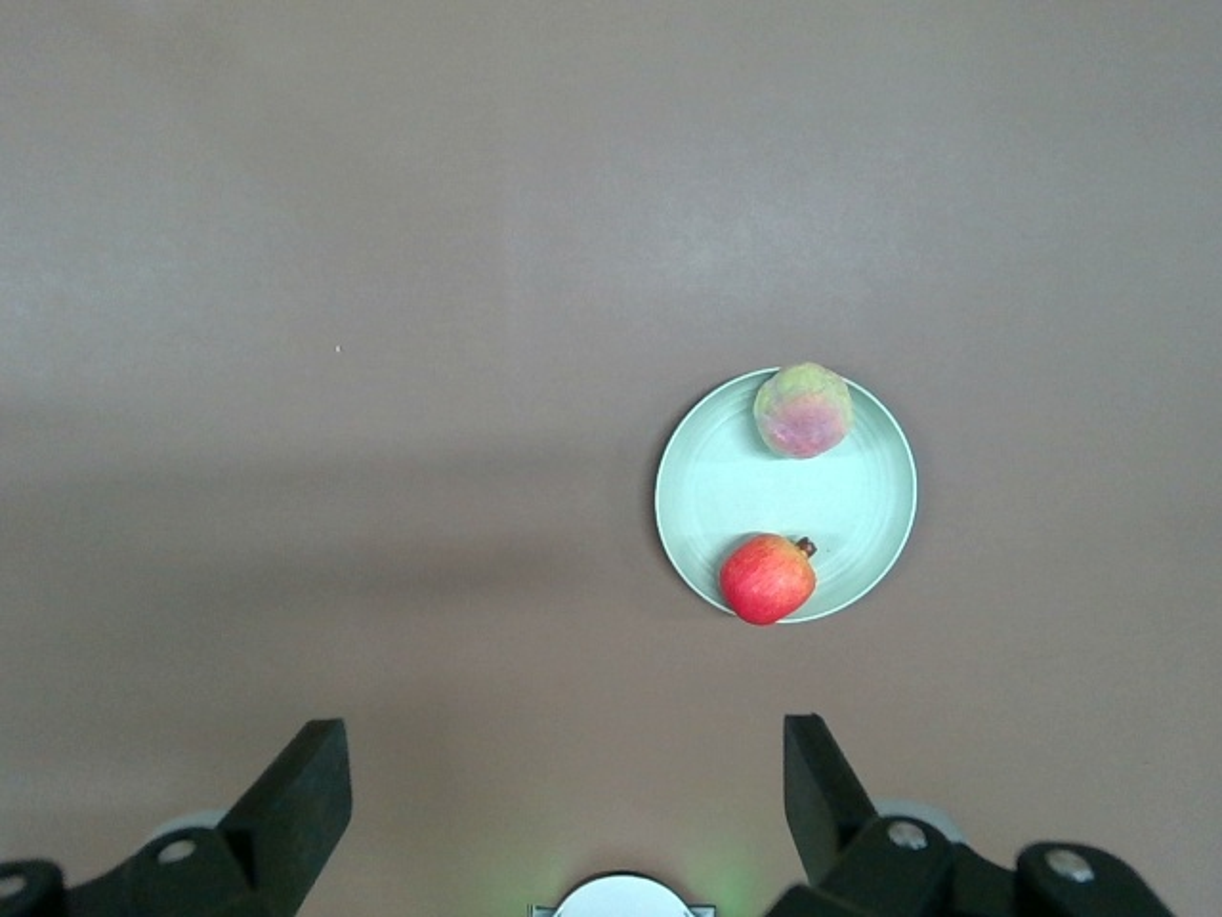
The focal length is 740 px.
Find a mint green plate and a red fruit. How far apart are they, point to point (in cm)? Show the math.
Mint green plate: at (722, 491), depth: about 64.7 cm
Red fruit: at (766, 574), depth: about 60.6 cm
Difference across the image: about 7.2 cm
Depth difference = 64.7 - 60.6 = 4.1 cm
Straight-line distance = sqrt(difference across the image^2 + depth difference^2) = sqrt(7.2^2 + 4.1^2) = 8.3 cm
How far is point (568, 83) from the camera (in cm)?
59.6
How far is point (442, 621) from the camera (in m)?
0.68
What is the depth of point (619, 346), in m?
0.63
